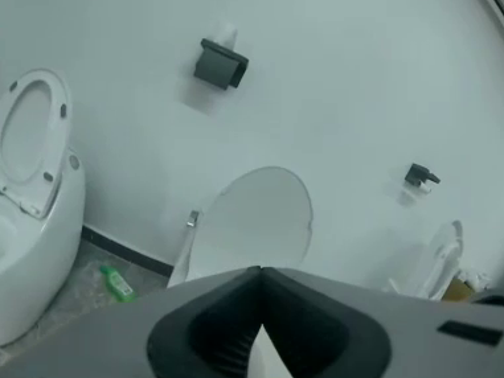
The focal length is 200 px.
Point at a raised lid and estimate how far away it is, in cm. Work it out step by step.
Location: (254, 222)
Edges: (198, 226), (311, 213)
Span in the image = √((311 - 198)² + (226 - 213)²) = 114 px
Physical span ≈ 35.3 cm
Distance = focal length × physical span / span in the image = 200 × 35.3 / 114 = 61.9 cm
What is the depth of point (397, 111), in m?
0.86
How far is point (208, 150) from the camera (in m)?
0.82
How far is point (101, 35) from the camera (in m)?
0.66
